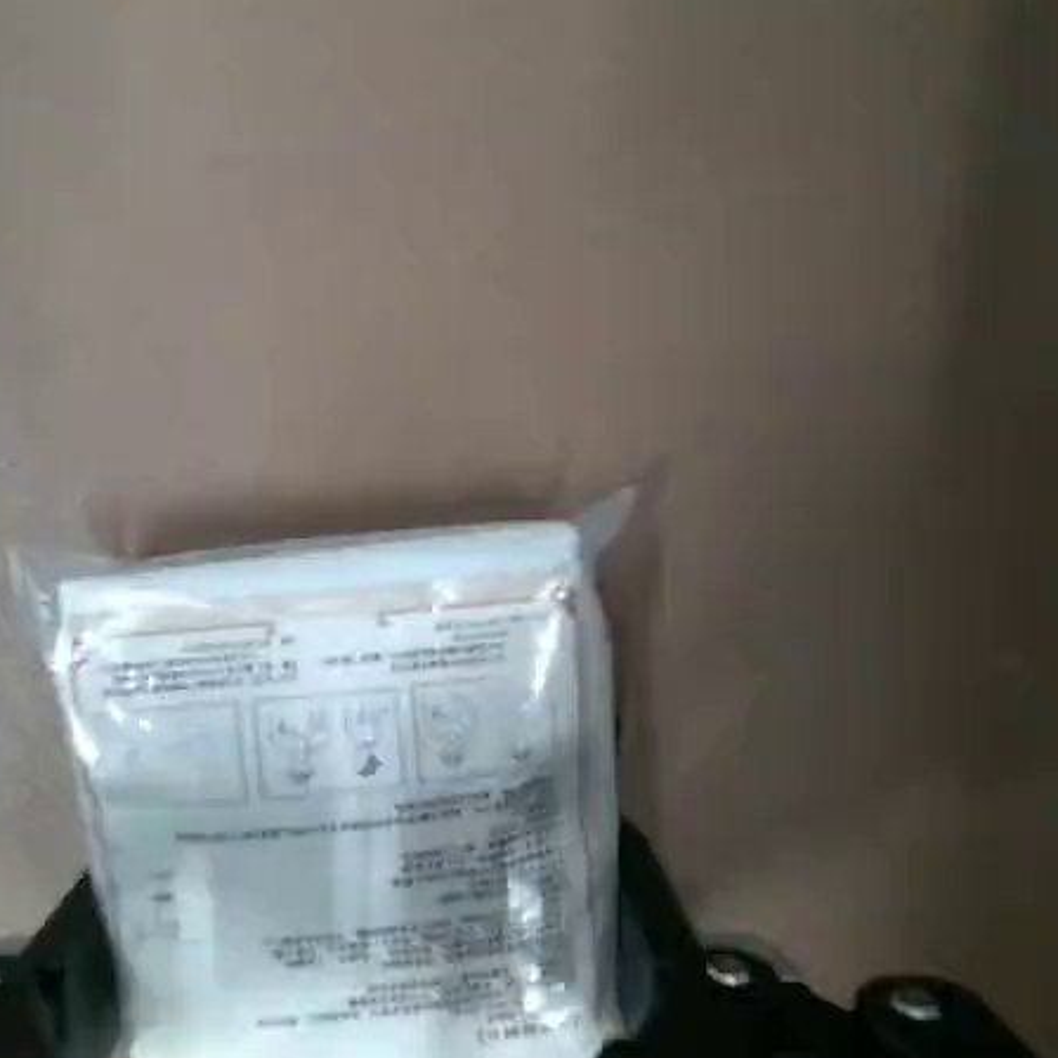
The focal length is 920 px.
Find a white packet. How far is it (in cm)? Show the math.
Location: (348, 792)
Endpoints: (94, 863), (616, 791)
Span in the image = sqrt((616 - 94)^2 + (863 - 791)^2) = 527 px
True span: about 6.8 cm
Depth = focal length * true span / span in the image = 920 * 6.8 / 527 = 11.9 cm
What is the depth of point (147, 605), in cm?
11.1
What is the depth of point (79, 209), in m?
0.125
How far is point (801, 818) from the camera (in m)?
0.143
